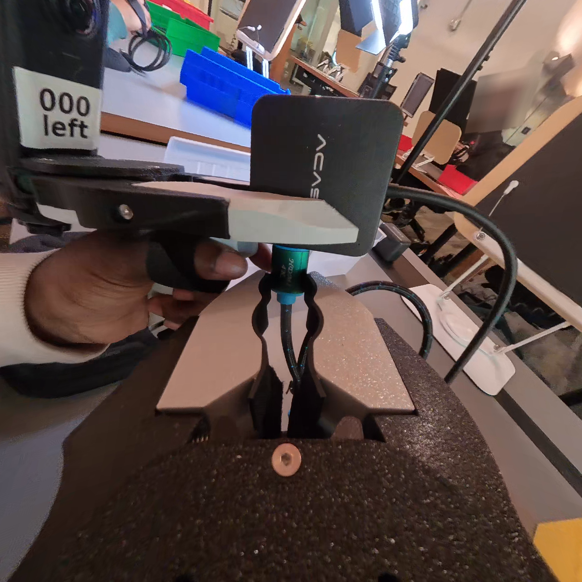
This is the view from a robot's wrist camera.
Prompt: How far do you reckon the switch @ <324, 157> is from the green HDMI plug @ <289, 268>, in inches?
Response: 2.0 inches

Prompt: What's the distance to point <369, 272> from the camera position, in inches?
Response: 19.9 inches

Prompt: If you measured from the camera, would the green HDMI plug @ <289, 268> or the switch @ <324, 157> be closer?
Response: the switch

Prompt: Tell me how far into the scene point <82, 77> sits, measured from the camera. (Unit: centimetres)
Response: 11.5 centimetres

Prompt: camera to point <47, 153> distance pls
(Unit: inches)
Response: 4.6 inches

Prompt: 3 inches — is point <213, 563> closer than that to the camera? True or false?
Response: true

